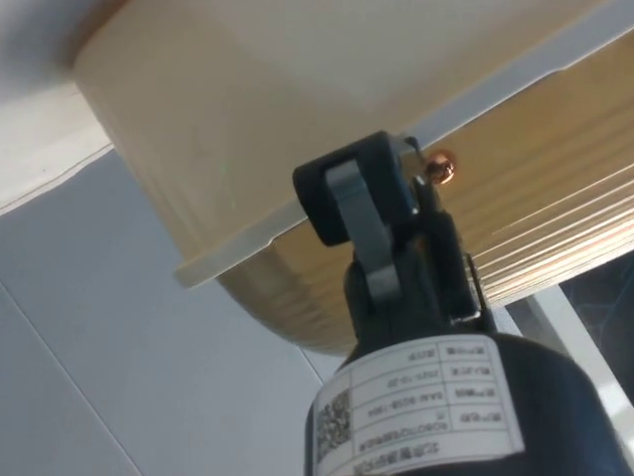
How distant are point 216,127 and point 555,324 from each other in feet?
6.326

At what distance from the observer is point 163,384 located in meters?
1.306

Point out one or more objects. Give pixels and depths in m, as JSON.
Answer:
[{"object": "small copper-coloured knob", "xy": [442, 173], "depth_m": 0.264}]

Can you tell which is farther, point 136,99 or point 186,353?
point 186,353

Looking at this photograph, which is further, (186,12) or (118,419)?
(118,419)

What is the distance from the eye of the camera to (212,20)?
279 mm

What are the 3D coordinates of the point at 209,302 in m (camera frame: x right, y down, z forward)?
(-0.229, 0.138, 1.304)

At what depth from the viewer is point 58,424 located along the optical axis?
4.196ft

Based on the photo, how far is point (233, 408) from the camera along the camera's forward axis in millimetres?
1335

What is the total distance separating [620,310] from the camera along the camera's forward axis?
2.320m

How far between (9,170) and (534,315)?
1.877m

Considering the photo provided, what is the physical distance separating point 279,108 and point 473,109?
0.086 metres

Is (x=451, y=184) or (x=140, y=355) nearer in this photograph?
(x=451, y=184)

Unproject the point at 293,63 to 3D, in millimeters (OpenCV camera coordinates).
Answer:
(-10, -74, 263)

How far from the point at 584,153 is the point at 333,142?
0.106 m

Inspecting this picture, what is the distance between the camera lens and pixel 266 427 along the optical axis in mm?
1350

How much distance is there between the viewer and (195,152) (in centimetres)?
29.9

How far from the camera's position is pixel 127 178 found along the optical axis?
1251mm
